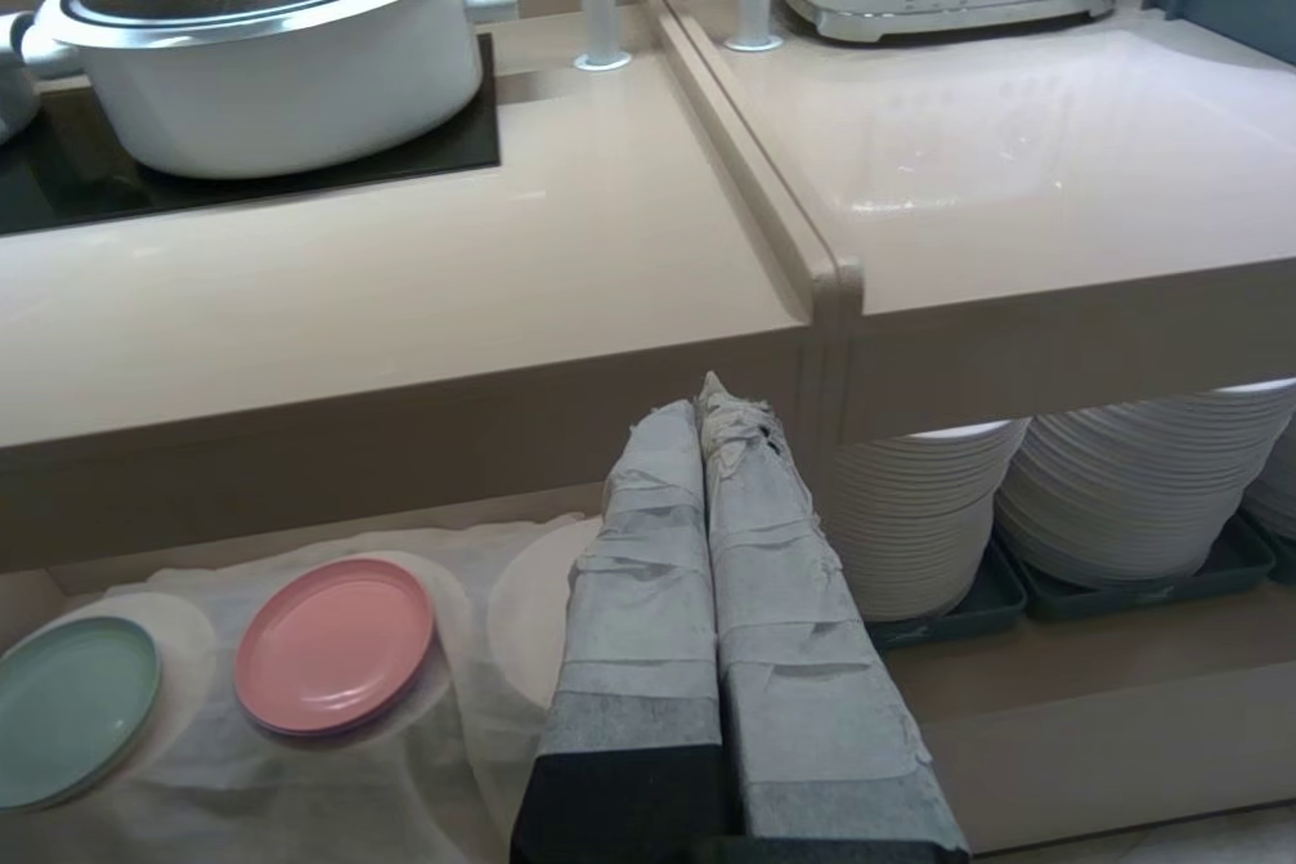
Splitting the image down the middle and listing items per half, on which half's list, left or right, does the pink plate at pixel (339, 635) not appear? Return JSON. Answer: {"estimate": "right"}
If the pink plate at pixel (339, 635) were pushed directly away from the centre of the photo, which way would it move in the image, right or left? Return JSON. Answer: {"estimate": "left"}
